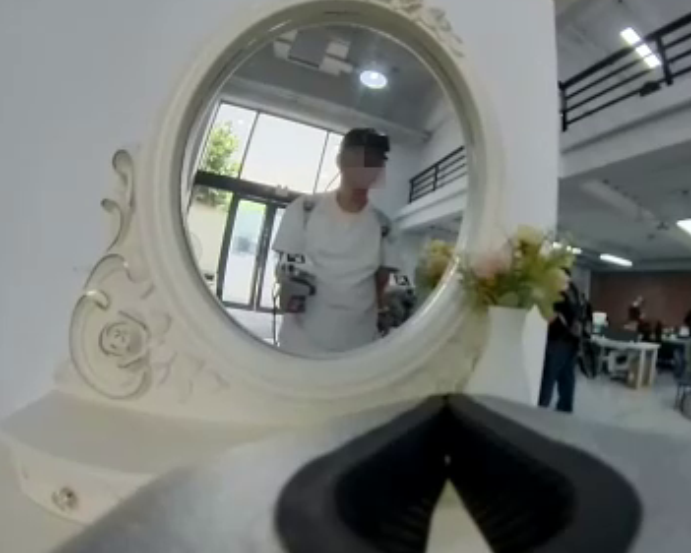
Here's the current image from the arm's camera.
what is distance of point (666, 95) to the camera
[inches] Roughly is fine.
approx. 49 inches
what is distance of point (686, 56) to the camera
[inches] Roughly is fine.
approx. 44 inches
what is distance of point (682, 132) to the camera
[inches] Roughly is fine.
approx. 48 inches
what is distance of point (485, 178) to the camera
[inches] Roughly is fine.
approx. 20 inches
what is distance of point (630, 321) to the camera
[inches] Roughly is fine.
approx. 158 inches
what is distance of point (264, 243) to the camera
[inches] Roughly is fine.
approx. 20 inches
